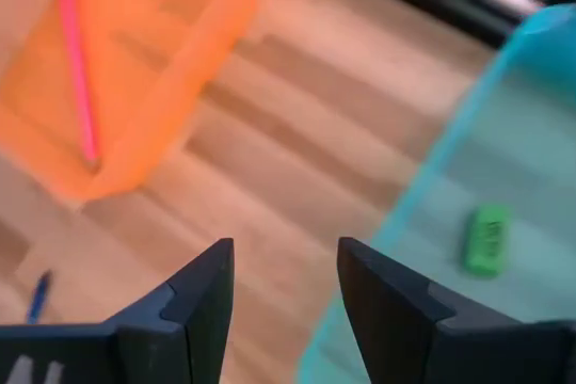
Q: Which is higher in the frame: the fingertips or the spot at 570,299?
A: the fingertips
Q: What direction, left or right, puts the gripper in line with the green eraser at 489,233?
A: right
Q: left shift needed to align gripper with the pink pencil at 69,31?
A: yes
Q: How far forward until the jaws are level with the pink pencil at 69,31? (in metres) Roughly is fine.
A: about 0.22 metres
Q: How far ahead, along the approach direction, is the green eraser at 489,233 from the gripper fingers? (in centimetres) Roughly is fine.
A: about 11 centimetres
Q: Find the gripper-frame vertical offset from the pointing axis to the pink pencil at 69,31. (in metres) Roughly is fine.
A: up 0.08 metres
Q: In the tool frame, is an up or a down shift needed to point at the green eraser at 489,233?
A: down
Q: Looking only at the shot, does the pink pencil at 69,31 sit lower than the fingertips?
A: no
